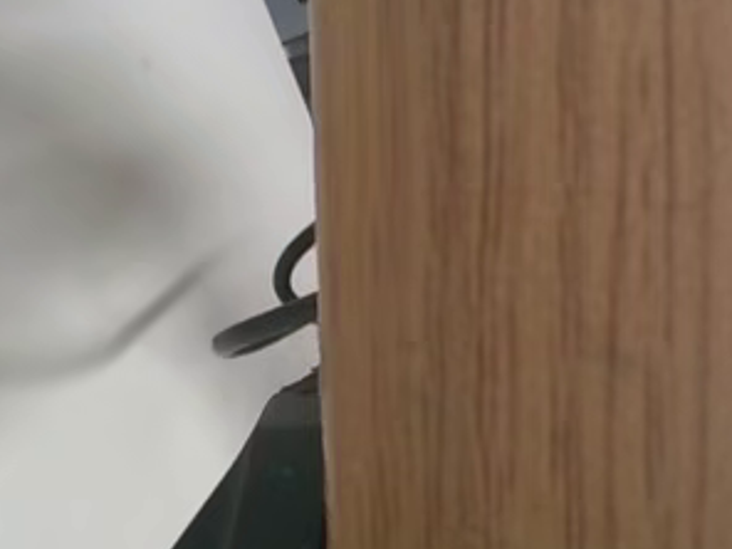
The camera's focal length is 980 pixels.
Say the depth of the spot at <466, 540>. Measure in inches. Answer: 2.3
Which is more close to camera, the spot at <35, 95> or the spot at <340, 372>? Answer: spot at <340, 372>
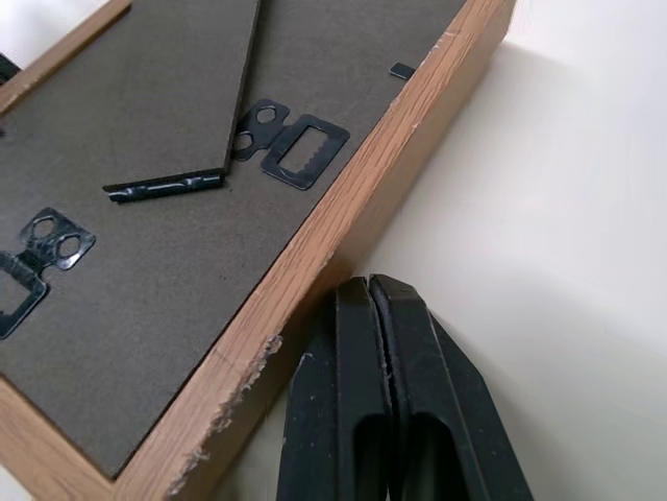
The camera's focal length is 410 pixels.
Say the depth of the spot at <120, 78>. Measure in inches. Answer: 5.2
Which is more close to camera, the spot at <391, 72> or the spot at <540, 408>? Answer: spot at <540, 408>
